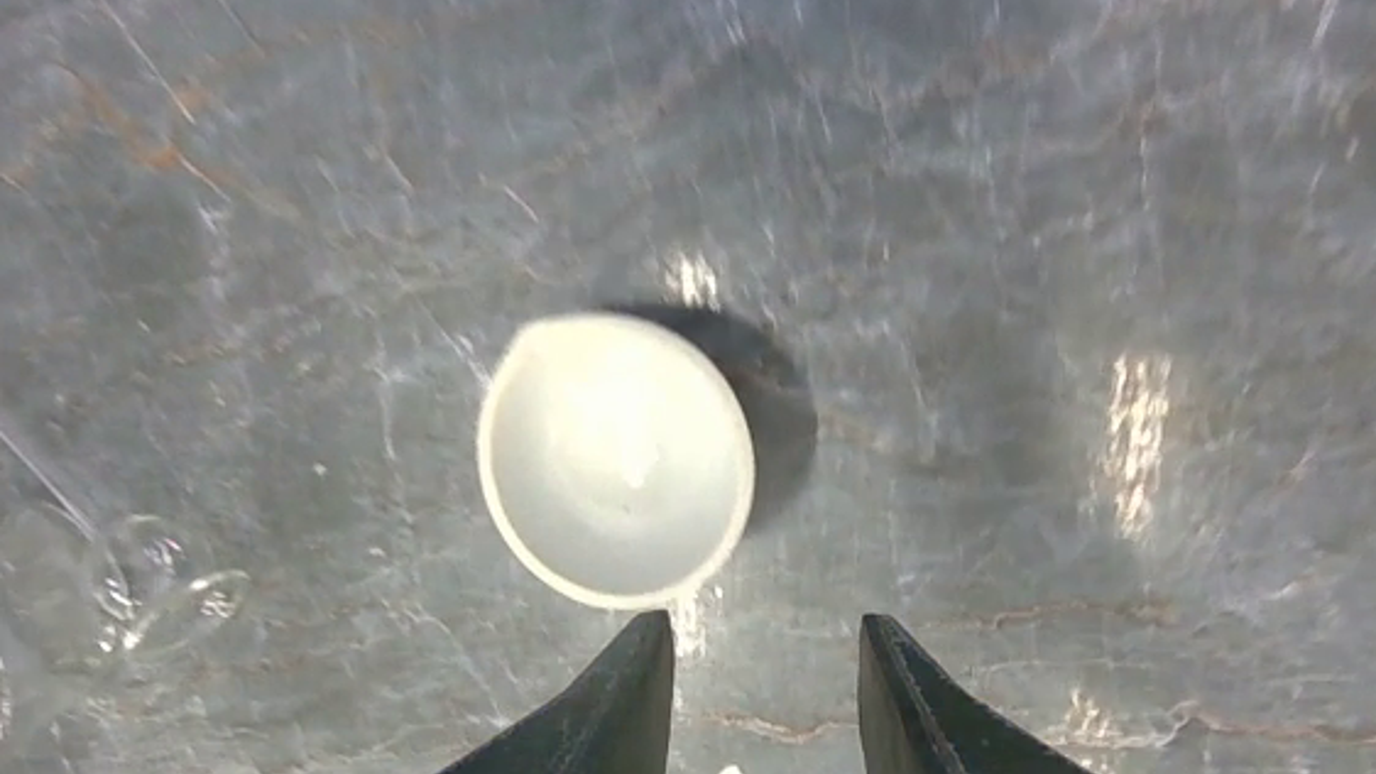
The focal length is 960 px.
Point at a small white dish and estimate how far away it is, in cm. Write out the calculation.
Pixel: (618, 456)
Edges: (616, 314), (616, 608)
Apparent size = 608 − 314 = 294 px
True size ≈ 6.5 cm
Distance = focal length × true size ÷ apparent size = 960 × 6.5 ÷ 294 = 21.2 cm
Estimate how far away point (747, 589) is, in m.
0.23
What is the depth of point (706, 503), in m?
0.21
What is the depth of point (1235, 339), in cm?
19.4
